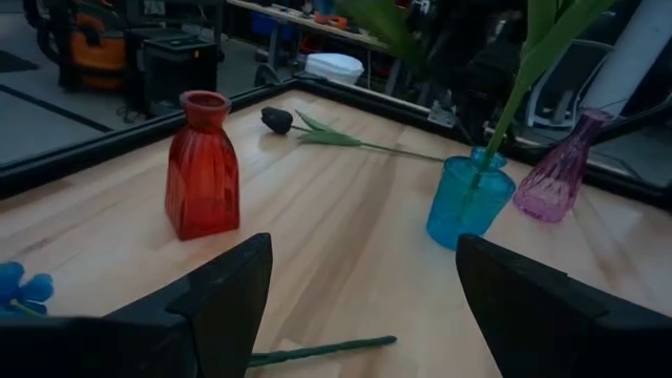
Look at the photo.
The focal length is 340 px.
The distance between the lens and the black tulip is 19.3 in.
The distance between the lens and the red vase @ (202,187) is 10.4 in.
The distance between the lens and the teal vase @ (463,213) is 12.8 in.
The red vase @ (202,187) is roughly 2.0 in across.
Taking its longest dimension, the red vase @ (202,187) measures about 4.6 in.
